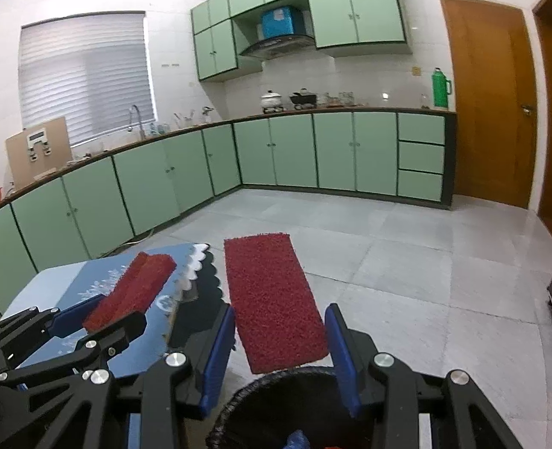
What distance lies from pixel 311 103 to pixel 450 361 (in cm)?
225.8

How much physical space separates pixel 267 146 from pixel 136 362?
7.770 ft

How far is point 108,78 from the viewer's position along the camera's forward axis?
5.945ft

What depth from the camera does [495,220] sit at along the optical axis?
1.462 m

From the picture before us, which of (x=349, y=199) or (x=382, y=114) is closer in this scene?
(x=382, y=114)

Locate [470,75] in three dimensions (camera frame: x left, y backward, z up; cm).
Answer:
(-165.9, -152.3, 134.6)

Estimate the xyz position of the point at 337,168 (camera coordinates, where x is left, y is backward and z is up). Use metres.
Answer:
(-0.520, -2.143, 0.477)

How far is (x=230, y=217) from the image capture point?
2079 mm

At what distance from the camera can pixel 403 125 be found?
1.679 meters

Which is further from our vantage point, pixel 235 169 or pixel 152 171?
pixel 235 169

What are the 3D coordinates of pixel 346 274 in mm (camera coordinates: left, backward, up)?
(-336, -1207, -235)

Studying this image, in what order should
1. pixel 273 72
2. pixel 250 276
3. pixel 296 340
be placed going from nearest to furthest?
pixel 296 340 < pixel 250 276 < pixel 273 72

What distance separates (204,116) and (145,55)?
3.458ft

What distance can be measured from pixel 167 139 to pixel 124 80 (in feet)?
2.964

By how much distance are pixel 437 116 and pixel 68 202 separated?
2632mm

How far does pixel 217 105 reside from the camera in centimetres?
297.2

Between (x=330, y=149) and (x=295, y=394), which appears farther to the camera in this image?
(x=330, y=149)

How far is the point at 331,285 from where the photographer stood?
1.149 m

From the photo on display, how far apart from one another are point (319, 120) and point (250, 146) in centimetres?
79.6

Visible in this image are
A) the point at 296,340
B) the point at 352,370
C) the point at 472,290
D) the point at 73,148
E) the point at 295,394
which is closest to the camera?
the point at 352,370

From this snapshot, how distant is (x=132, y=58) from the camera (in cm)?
194.0

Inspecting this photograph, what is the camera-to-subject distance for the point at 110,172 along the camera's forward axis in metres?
1.621

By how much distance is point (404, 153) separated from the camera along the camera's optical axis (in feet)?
5.762
